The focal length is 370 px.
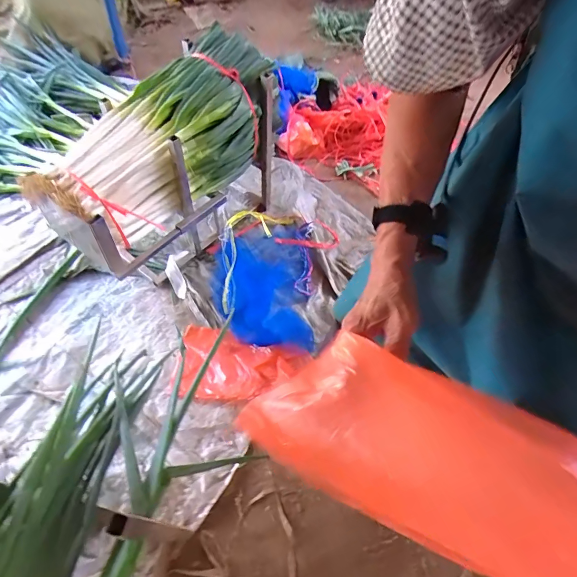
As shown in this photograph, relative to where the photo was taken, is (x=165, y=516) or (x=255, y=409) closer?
(x=255, y=409)

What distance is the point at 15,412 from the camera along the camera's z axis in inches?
35.70

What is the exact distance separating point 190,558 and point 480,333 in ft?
2.46

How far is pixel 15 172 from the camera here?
1.46 meters

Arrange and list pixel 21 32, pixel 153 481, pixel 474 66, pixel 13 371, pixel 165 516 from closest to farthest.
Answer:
pixel 474 66 < pixel 153 481 < pixel 165 516 < pixel 13 371 < pixel 21 32

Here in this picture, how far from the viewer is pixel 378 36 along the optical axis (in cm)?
34.9

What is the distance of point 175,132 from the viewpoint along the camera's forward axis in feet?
3.20

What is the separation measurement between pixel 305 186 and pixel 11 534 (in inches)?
53.10

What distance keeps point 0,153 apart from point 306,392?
1.76 meters

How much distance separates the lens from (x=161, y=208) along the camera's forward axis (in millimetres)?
1057

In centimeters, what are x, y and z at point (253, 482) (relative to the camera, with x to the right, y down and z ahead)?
(-8.4, 46.8, 85.8)

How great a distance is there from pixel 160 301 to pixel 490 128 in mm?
969

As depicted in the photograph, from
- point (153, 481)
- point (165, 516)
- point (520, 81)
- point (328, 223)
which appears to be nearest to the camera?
point (520, 81)

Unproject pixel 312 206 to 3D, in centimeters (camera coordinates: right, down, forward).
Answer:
(8.7, -31.3, 145.7)

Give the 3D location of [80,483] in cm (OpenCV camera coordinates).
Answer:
(-39.4, 37.0, 65.1)

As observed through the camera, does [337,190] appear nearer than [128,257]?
No

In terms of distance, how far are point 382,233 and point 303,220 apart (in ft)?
3.19

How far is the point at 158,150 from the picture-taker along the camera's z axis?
955 mm

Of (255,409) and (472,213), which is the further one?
(472,213)

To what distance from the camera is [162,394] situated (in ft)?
3.19

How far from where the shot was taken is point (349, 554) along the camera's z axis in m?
0.79

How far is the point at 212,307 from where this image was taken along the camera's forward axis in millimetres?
1129

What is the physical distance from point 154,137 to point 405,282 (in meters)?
0.85
